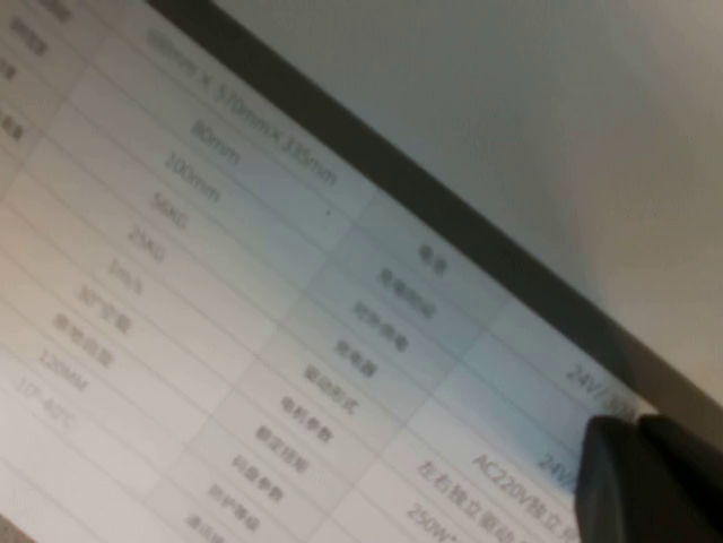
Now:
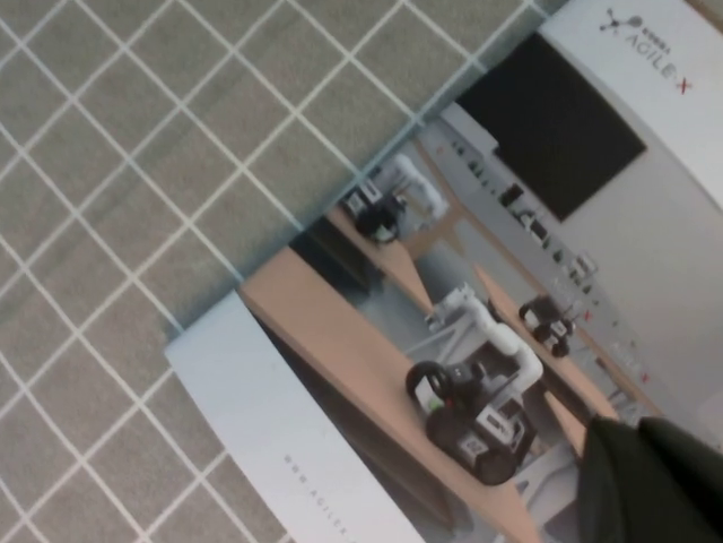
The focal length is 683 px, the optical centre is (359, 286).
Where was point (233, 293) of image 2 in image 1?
out of view
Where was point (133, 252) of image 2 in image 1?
out of view
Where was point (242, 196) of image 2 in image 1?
out of view
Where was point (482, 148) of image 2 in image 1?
out of view
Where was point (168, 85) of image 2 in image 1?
out of view
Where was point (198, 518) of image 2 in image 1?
out of view
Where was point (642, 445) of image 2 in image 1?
on the gripper
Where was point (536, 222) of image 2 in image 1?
out of view
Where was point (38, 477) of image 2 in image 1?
out of view
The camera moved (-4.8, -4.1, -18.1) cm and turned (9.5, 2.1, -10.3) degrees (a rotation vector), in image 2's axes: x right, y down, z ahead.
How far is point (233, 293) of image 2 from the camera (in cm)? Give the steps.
Same point in image 1: out of view, so can't triangulate
Depth by eye ≈ 33.5 cm
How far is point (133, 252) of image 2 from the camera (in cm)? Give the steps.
Same point in image 1: out of view, so can't triangulate
Depth by eye ≈ 35.3 cm
